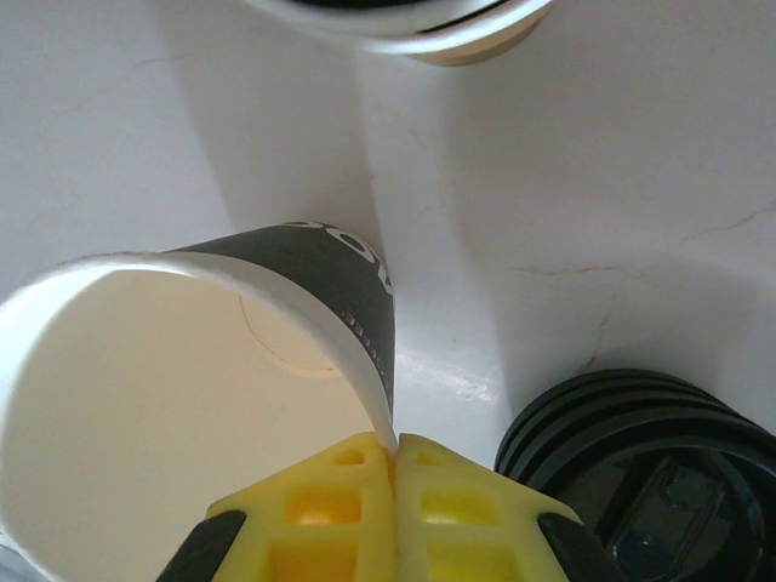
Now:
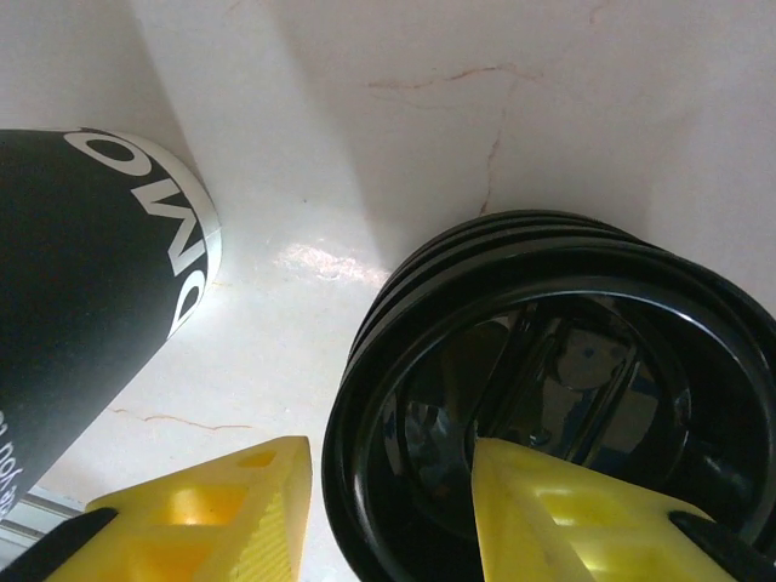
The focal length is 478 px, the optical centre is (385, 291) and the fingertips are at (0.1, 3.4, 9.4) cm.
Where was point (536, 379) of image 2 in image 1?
[651, 500]
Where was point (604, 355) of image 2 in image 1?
[702, 487]
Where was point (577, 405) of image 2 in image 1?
[680, 522]
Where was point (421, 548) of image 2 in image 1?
out of view
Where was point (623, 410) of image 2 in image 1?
[712, 528]
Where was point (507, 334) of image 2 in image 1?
[628, 464]
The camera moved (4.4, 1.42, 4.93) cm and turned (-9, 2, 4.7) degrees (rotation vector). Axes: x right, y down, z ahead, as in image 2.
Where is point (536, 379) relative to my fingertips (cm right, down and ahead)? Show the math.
In image 1: (651, 500)
Lens distortion: small
Corrected for the turn = (651, 500) rotated by (9, -2, -4.7) degrees = (629, 393)
Shift in x = 629 - 536 = 93 px
Pixels from centre = 629 - 385 = 244 px
Depth = (focal length * move right - pixels from centre * move ahead) / shift = (478 * 4.4 - 244 * 4.93) / 93 = (2103.2 - 1202.92) / 93 = 900.28 / 93 = 9.7 cm
Right of the camera = (x - centre x) * depth / focal length = (536 - 385) * 9.7 / 478 = 3.1 cm
Down from the camera = (y - centre y) * depth / focal length = (379 - 291) * 9.7 / 478 = 1.8 cm
From the fingertips = (right, down, depth) - fingertips = (3.1, 1.8, 9.7) - (0.1, 3.4, 9.4) = (3.0, -1.6, 0.3) cm
If I closed now, would that point be between the fingertips? maybe
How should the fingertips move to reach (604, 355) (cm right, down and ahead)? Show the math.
In image 1: (702, 487)
Lens distortion: small
Corrected for the turn = (702, 487) rotated by (9, -2, -4.7) degrees = (676, 377)
Shift in x = 676 - 604 = 72 px
Pixels from centre = 676 - 385 = 291 px
Depth = (focal length * move right - pixels from centre * move ahead) / shift = (478 * 4.4 - 291 * 4.93) / 72 = (2103.2 - 1434.63) / 72 = 668.57 / 72 = 9.3 cm
Right of the camera = (x - centre x) * depth / focal length = (604 - 385) * 9.3 / 478 = 4.3 cm
Down from the camera = (y - centre y) * depth / focal length = (355 - 291) * 9.3 / 478 = 1.2 cm
From the fingertips = (right, down, depth) - fingertips = (4.3, 1.2, 9.3) - (0.1, 3.4, 9.4) = (4.2, -2.2, -0.1) cm
If I closed now, would that point be between the fingertips? no
